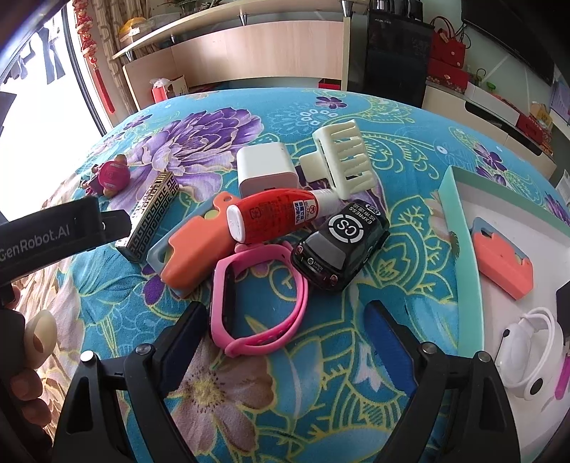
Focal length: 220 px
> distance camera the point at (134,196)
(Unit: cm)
I'd say 17.9 centimetres.
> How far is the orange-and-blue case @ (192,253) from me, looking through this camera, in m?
It's 0.112 metres away.
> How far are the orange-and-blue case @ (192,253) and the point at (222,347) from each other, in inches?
It's about 2.1 inches.
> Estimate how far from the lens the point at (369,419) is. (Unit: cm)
The camera is 7.5 centimetres from the point at (369,419).
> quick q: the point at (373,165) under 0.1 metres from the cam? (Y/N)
N
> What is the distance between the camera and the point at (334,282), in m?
Maybe 0.099 metres.
